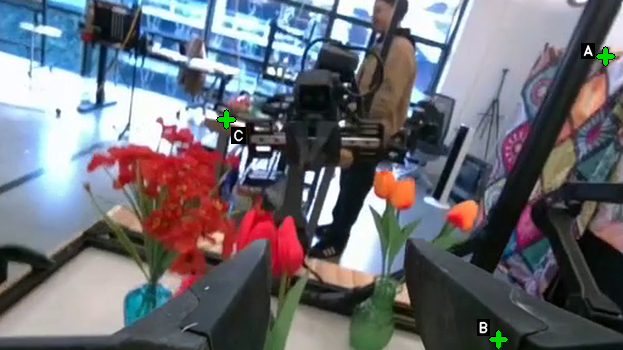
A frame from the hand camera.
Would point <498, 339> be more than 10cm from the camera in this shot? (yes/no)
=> no
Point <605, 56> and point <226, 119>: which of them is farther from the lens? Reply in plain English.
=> In terms of distance to the camera, between point <605, 56> and point <226, 119> the larger belongs to point <605, 56>.
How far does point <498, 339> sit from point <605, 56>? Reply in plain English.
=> The actual distance between point <605, 56> and point <498, 339> is close to 340cm.
